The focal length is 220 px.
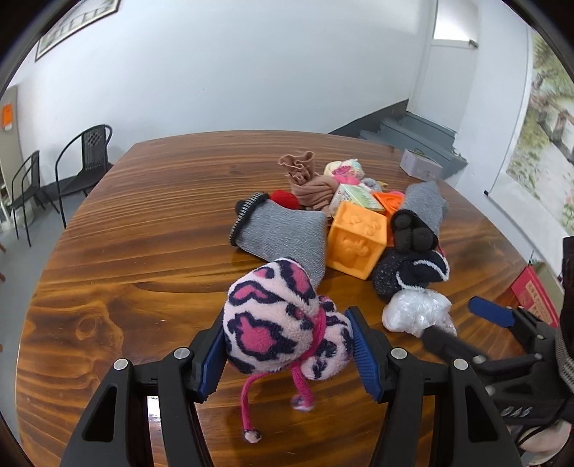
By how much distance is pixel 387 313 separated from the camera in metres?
0.17

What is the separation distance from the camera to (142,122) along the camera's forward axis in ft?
4.23

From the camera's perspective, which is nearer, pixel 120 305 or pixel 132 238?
pixel 120 305

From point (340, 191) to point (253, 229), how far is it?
0.12 m

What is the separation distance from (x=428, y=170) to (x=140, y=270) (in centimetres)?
67.0

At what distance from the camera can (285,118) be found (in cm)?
160.6

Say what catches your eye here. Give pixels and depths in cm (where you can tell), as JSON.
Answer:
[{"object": "wooden bench", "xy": [142, 233], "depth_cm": 23.4}, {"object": "crumpled clear plastic bag", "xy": [416, 311]}, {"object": "brown bunched sock", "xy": [310, 182], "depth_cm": 27.9}, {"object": "orange embossed toy cube", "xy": [357, 243], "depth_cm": 20.1}, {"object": "fluffy pink-and-white sock", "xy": [283, 323], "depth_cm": 8.2}, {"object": "dark navy fuzzy sock", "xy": [408, 274], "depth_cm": 17.9}]

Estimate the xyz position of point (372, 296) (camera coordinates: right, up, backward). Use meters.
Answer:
(0.082, -0.045, -0.209)

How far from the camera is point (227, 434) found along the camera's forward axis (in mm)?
107

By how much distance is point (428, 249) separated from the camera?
184 millimetres

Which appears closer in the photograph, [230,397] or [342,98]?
[230,397]

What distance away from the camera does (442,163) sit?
3.883 ft

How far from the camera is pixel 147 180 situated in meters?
0.34

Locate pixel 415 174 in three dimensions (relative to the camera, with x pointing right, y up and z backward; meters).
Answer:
(0.344, 0.214, -0.512)

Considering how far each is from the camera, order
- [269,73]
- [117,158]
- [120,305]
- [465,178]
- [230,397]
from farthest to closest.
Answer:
[117,158] → [269,73] → [465,178] → [120,305] → [230,397]

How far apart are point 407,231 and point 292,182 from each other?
162mm

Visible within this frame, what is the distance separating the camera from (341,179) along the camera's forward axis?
0.30 metres

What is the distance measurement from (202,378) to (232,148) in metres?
0.51
